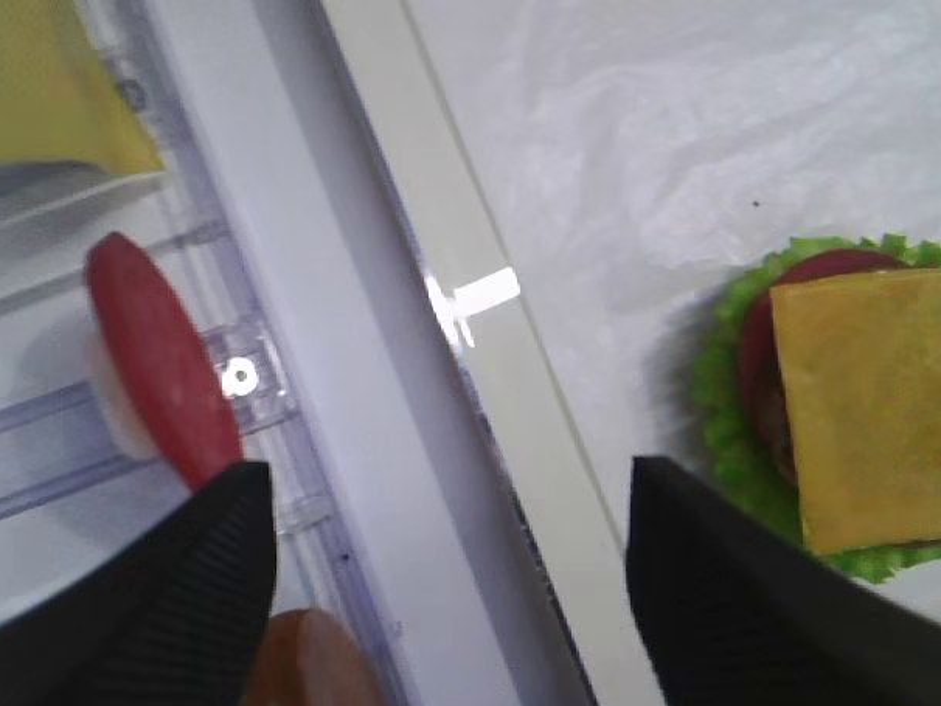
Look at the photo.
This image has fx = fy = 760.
end effector approach offset of the orange-yellow cheese slice @ <857, 334> = 11 cm.
side offset from the jaws to the orange-yellow cheese slice @ <857, 334> = 13 cm right.
